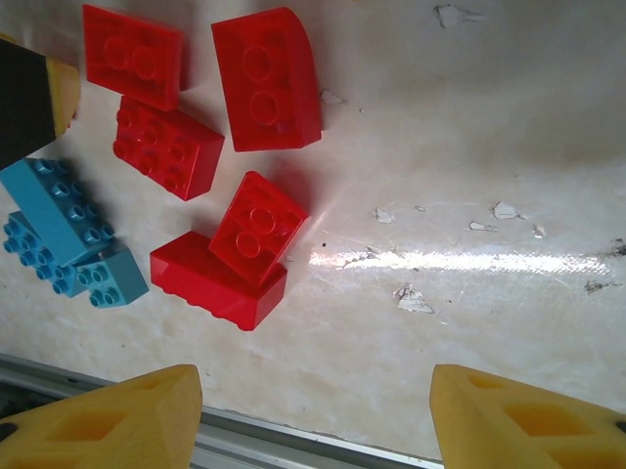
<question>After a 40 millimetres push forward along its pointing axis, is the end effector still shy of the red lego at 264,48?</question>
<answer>yes</answer>
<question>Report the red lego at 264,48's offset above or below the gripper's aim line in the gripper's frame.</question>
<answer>up by 74 millimetres</answer>
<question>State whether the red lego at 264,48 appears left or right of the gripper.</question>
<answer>left</answer>
